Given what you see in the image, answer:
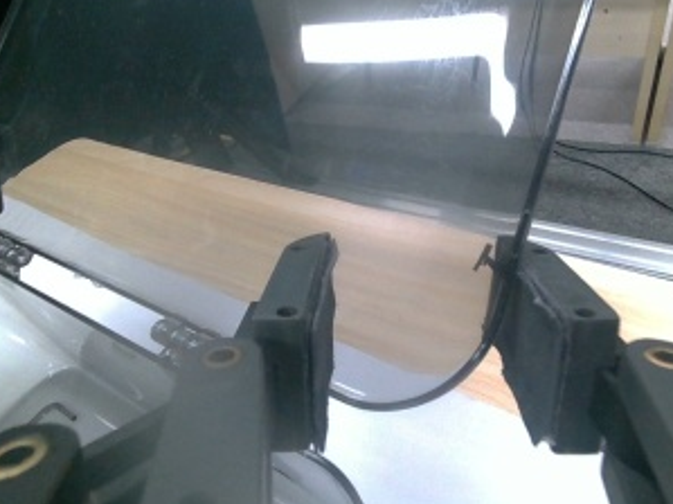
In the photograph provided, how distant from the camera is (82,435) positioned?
23.1 cm

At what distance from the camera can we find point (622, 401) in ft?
0.21

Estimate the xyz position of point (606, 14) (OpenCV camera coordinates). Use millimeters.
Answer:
(597, -525, 1026)

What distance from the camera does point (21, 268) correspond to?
16.6 centimetres

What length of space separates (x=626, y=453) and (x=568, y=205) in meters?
1.22

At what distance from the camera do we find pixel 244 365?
0.219ft

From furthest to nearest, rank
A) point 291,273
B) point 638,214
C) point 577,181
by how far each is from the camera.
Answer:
point 577,181
point 638,214
point 291,273

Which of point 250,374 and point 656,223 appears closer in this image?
point 250,374

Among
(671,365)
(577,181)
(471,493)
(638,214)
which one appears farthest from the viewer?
(577,181)

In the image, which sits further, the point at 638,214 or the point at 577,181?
the point at 577,181

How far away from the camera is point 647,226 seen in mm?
1050

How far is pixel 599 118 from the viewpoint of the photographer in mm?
1321

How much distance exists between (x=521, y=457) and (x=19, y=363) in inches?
9.26

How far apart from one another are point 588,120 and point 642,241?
480 millimetres

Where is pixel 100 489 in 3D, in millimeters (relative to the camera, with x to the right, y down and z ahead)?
(-28, 28, 60)

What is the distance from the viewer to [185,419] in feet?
0.19

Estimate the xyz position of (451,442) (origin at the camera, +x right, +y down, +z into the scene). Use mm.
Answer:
(43, 72, 182)

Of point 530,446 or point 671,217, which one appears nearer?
point 530,446

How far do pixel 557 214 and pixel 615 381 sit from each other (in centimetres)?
119.5

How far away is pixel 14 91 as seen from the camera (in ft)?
0.67

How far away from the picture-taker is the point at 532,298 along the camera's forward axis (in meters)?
0.08

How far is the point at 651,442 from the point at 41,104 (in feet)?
0.74

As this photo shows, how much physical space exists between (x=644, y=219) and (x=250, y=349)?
1.23 meters
